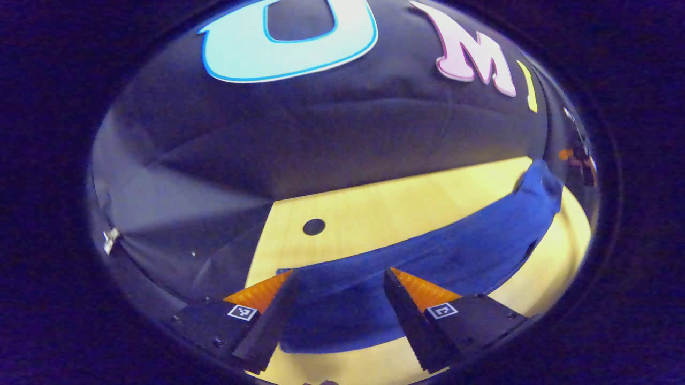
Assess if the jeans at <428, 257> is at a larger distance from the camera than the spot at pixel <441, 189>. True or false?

False.

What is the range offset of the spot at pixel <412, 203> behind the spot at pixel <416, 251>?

0.115 meters.

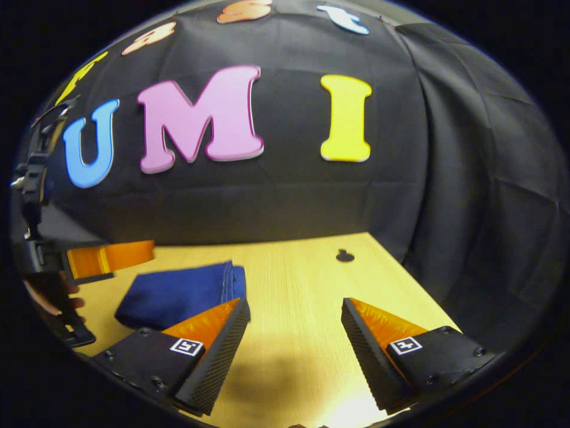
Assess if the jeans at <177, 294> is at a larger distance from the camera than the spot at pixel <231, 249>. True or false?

False.

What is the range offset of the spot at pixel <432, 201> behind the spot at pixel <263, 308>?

0.200 meters.

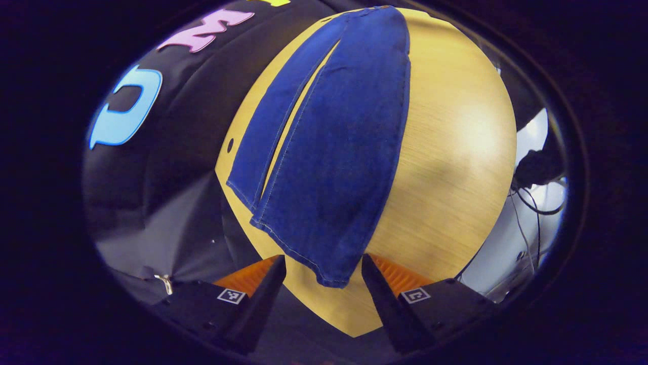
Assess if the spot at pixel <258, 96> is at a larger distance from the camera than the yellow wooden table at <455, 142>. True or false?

True.

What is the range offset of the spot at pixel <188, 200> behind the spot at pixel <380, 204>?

0.284 meters.

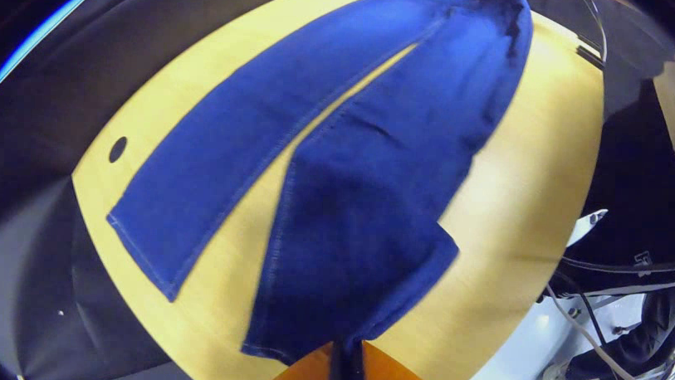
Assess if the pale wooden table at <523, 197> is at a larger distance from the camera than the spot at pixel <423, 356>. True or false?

True.

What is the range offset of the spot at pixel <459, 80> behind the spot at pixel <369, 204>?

0.045 meters.

